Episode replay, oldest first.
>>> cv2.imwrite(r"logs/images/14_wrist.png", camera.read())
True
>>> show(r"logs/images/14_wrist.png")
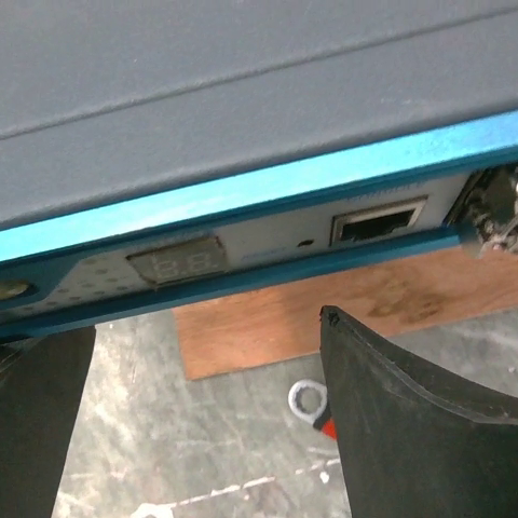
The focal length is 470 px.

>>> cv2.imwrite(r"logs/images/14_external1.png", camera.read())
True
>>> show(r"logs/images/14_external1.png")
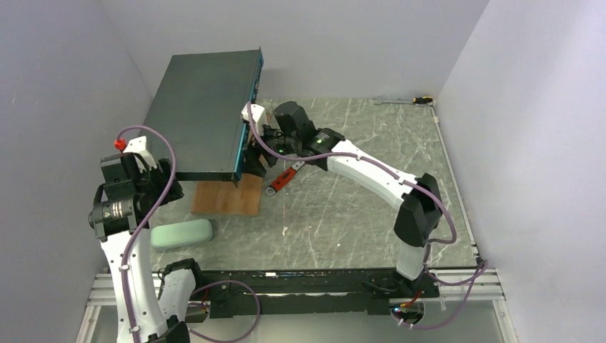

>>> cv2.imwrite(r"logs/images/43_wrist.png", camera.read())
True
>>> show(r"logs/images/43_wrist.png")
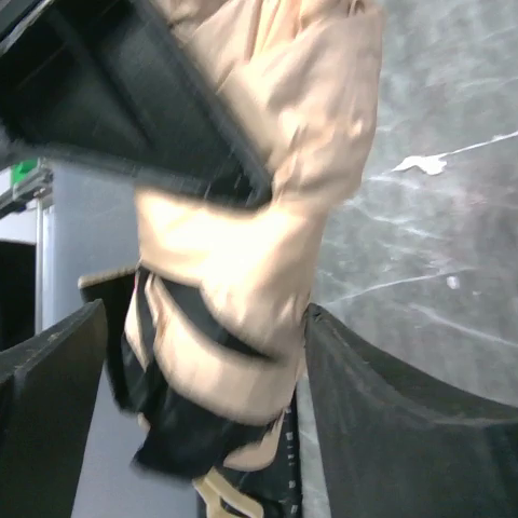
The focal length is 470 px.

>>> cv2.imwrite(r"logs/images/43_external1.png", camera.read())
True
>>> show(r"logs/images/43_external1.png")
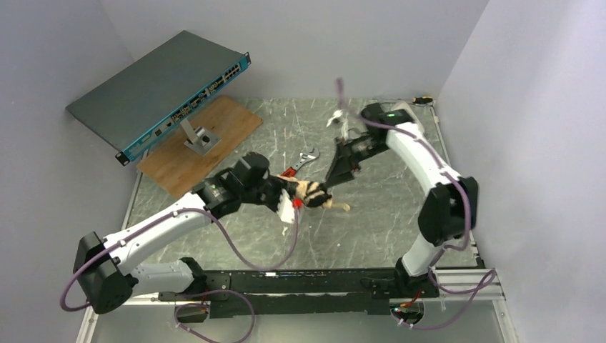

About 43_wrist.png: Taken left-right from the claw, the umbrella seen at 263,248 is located 1.8 cm right.
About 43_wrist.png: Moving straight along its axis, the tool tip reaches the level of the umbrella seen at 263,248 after 0.6 cm.
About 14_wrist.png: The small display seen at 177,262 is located 6.6 cm from the end effector's fingertips.
